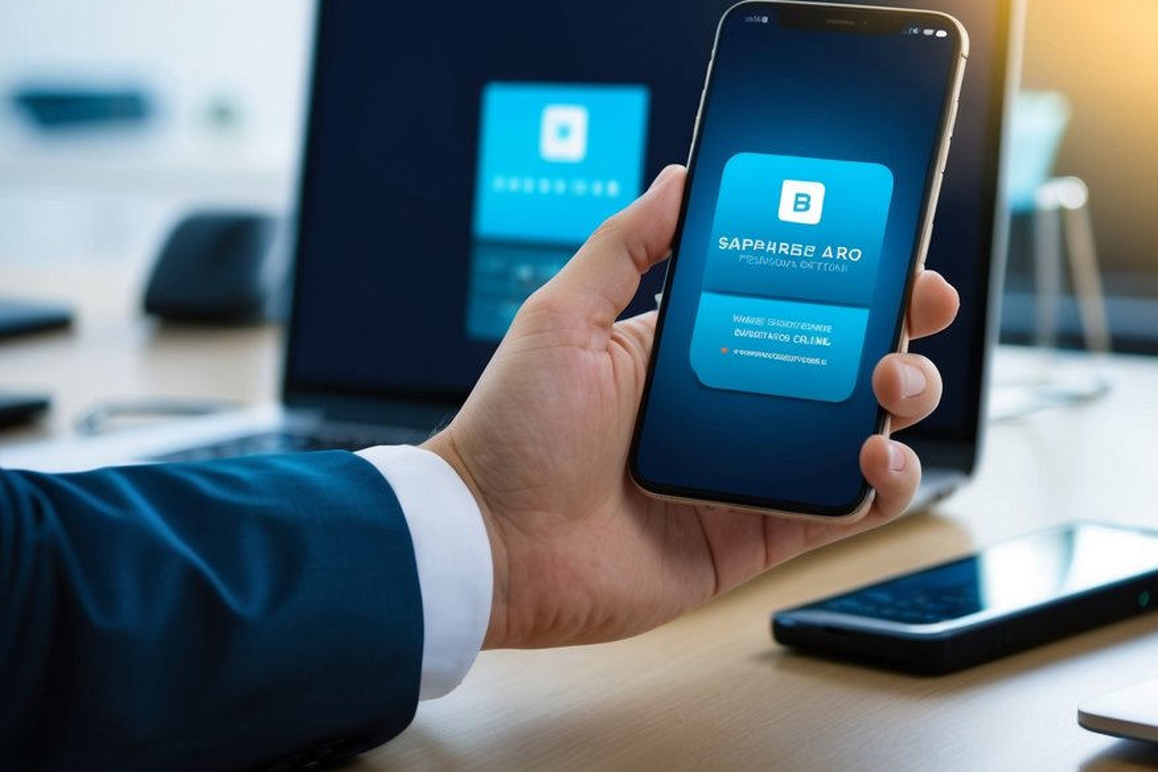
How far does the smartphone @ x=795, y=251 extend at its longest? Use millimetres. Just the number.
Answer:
141
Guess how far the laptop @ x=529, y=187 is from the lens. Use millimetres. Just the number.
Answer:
961
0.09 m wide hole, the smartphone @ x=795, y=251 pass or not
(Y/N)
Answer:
Y
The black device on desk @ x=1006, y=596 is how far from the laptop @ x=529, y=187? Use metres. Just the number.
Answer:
0.306
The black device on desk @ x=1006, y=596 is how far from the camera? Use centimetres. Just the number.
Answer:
73.4
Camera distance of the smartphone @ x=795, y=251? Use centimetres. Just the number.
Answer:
68.8
